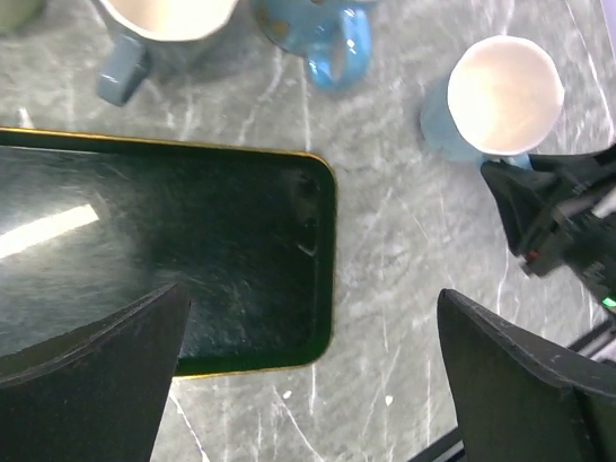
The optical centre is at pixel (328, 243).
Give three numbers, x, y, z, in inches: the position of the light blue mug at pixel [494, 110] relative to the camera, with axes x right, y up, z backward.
(5.1, 4.1, -13.6)
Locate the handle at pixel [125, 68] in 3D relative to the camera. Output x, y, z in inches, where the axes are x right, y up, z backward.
(-4.5, 3.9, -9.7)
